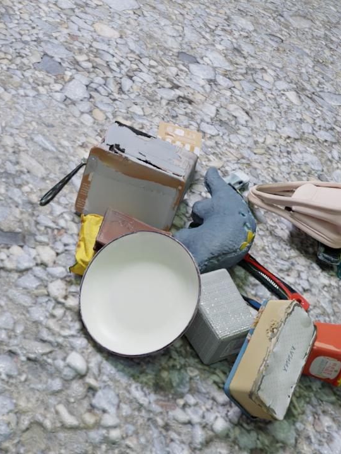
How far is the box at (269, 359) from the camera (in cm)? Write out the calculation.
Edge pixels: (294, 300), (248, 415)
Real size across the line of sight ~ 18.2 cm
Size in the image = sqrt((294 - 248)**2 + (415 - 300)**2) = 124 px
Focal length ~ 580 px
Distance = focal length * real size / size in the image = 580 * 18.2 / 124 = 85.1 cm
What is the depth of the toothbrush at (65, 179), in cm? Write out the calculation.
Edge pixels: (39, 205), (86, 161)
Real size across the line of sight ~ 12.2 cm
Size in the image = sqrt((86 - 39)**2 + (205 - 161)**2) = 64 px
Distance = focal length * real size / size in the image = 580 * 12.2 / 64 = 110.6 cm
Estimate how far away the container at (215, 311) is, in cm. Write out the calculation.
Edge pixels: (200, 277), (242, 344)
Real size across the line of sight ~ 12.4 cm
Size in the image = sqrt((242 - 200)**2 + (344 - 277)**2) = 79 px
Distance = focal length * real size / size in the image = 580 * 12.4 / 79 = 91.0 cm
